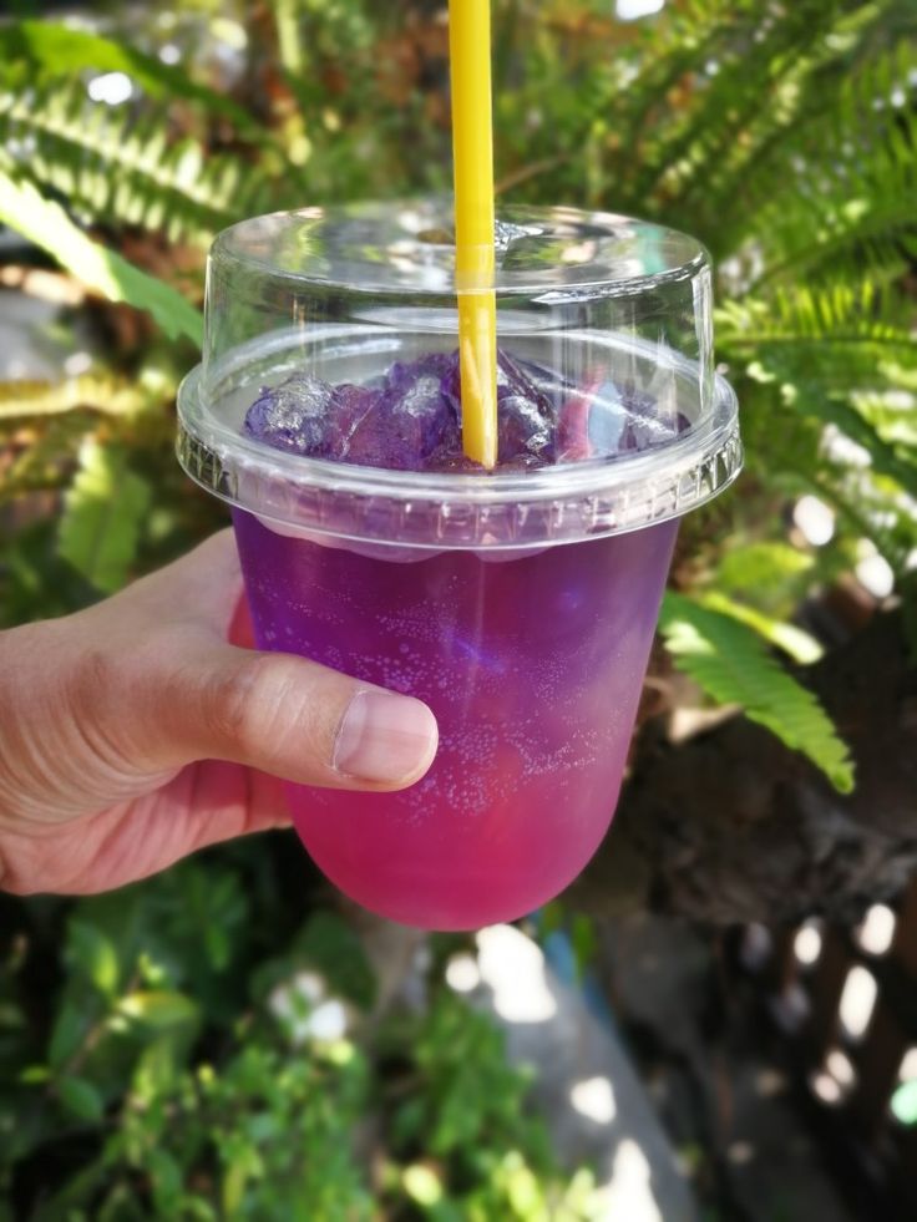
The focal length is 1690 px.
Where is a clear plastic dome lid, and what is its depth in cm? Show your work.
Position in the image: (403, 315)
Edges: (203, 355), (731, 395)
Apparent span = √((731 - 203)² + (395 - 355)²) = 530 px
Real span ≈ 9.6 cm
Distance from the camera = focal length × real span / apparent span = 1690 × 9.6 / 530 = 30.6 cm
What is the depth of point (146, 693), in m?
0.323
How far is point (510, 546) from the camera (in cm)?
27.8
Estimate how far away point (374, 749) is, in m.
0.290
